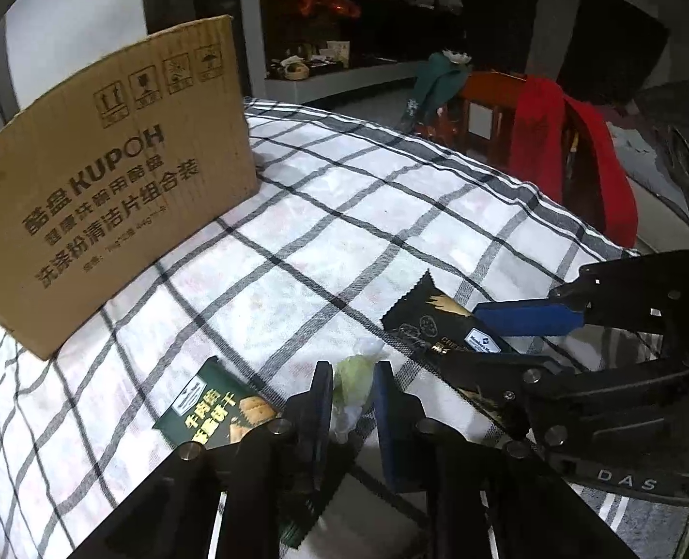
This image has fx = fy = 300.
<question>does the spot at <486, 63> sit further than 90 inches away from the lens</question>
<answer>yes</answer>
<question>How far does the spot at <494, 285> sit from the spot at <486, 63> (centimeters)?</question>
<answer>461.7 centimeters</answer>
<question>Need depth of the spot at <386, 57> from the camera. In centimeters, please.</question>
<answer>240.9 centimeters</answer>
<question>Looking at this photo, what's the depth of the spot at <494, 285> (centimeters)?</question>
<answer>17.0 centimeters</answer>
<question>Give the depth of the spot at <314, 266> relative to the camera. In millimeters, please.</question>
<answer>183 millimeters</answer>
